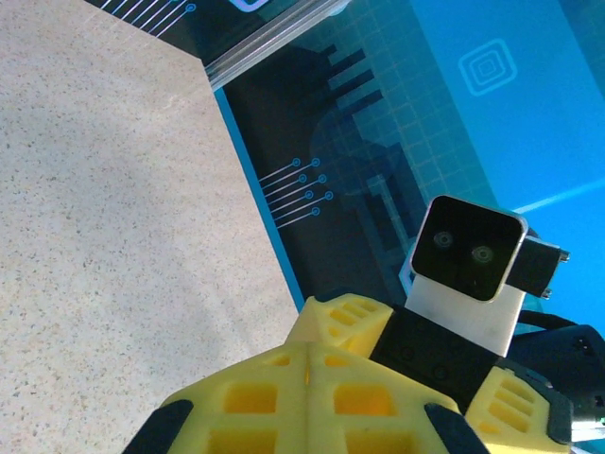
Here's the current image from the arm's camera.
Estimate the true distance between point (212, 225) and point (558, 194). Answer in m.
0.562 metres.
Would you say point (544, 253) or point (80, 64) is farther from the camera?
Point (80, 64).
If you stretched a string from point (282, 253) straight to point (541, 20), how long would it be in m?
0.607 metres.
